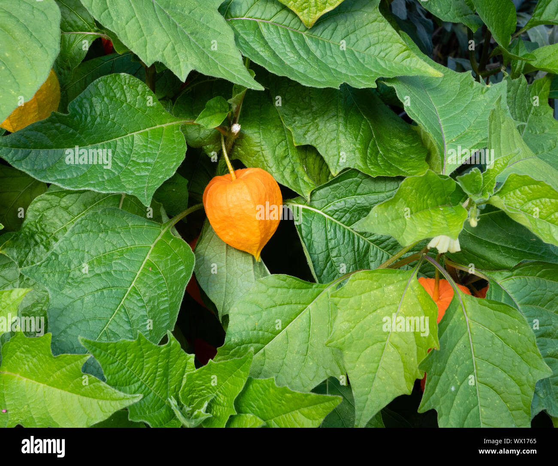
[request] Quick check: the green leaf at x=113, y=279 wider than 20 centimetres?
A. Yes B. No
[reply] B. No
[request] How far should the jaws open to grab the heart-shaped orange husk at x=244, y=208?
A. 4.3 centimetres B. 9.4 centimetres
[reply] A. 4.3 centimetres
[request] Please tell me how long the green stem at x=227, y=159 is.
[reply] 2.7 centimetres.
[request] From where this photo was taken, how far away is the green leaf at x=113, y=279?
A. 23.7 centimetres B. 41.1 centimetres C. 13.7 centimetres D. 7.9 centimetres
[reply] B. 41.1 centimetres
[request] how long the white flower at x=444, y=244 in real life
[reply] 1.7 centimetres.
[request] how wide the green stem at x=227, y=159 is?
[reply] 0.2 centimetres.
